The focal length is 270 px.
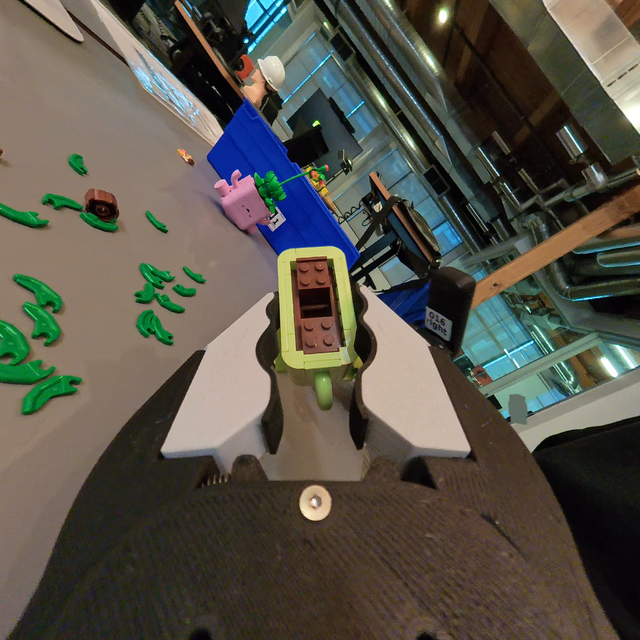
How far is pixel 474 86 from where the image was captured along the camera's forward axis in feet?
12.50

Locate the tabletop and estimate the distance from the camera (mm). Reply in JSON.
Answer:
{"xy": [104, 121], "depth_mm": 236}

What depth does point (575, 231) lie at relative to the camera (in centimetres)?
236.6

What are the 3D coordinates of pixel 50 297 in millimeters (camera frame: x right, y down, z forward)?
(-115, -9, 115)

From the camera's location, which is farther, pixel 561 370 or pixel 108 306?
pixel 561 370

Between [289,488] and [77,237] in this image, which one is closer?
[289,488]

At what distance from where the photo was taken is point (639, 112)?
1.75 meters

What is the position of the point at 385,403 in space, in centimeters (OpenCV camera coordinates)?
(1.8, 2.3, 7.4)

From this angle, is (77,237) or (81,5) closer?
(77,237)

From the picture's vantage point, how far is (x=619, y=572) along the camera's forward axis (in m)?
0.16

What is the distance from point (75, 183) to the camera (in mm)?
167

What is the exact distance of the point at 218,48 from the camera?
1.84m

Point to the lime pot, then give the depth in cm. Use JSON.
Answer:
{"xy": [313, 311], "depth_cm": 13.8}

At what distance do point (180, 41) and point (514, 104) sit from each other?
143.10 inches

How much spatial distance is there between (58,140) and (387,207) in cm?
161.1

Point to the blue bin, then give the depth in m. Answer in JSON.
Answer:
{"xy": [304, 221], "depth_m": 0.414}

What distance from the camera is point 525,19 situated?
195.5 cm

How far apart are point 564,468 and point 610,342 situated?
4.14 m

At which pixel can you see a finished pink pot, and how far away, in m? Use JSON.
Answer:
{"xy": [244, 204], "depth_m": 0.334}

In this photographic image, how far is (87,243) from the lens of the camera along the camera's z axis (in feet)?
0.49

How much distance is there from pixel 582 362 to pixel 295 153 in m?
4.59
